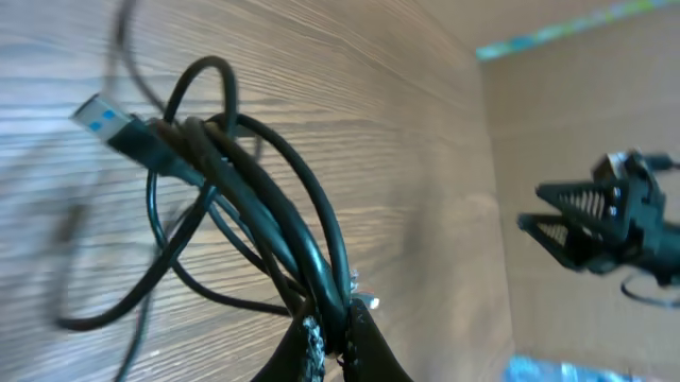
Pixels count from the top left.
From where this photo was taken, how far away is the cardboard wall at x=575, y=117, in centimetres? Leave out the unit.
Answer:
82.7
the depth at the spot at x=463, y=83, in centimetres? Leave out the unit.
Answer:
81.5
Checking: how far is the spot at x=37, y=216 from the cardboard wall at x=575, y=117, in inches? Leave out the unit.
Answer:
39.0
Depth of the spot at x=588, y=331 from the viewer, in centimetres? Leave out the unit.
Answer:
83.1
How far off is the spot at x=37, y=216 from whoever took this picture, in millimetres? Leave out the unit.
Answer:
196
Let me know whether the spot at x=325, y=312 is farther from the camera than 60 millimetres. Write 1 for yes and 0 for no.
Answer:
1
